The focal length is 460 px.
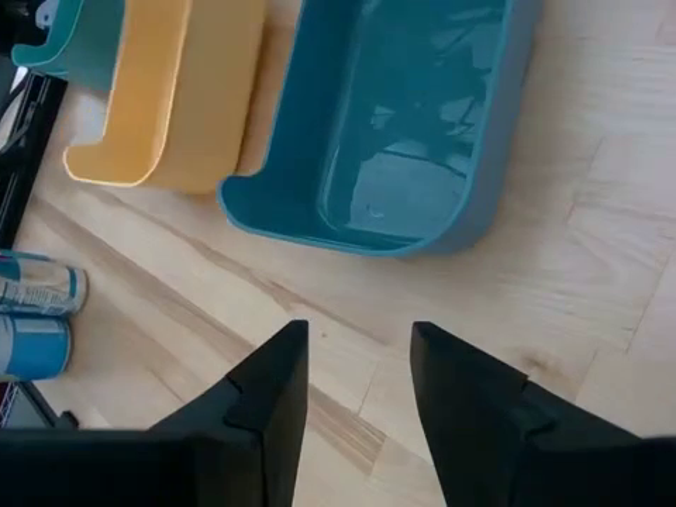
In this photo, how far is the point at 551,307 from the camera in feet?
0.74

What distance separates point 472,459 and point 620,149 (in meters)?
0.20

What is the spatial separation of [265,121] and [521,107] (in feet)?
0.63

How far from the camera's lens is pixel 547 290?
0.746 feet

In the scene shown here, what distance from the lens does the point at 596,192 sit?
0.732 ft

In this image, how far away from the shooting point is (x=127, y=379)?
39.7 centimetres

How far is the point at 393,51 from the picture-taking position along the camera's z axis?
0.30 meters

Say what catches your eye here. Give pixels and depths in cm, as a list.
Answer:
- teal tray [409,127]: 28.3 cm

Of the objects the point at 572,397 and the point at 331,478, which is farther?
the point at 331,478

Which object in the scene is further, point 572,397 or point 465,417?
point 572,397

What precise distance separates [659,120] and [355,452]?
0.23 meters

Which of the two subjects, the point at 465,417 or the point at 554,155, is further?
the point at 554,155

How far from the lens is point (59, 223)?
0.52m

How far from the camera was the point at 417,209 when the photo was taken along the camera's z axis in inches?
10.68

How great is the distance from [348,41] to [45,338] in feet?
1.27

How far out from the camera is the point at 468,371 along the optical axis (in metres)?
0.08

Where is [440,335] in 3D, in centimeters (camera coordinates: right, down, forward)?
(2.1, 1.7, 9.6)

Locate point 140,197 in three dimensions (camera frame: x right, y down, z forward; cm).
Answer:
(-19.3, -5.4, 43.4)
